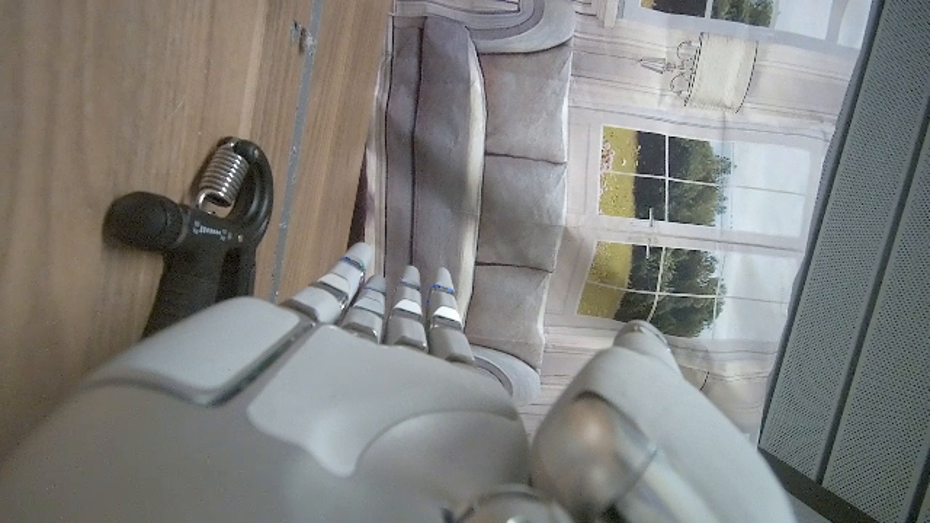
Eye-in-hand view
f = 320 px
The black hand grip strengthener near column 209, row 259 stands 2.3 cm high.
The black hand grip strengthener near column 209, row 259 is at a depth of 17.7 cm.
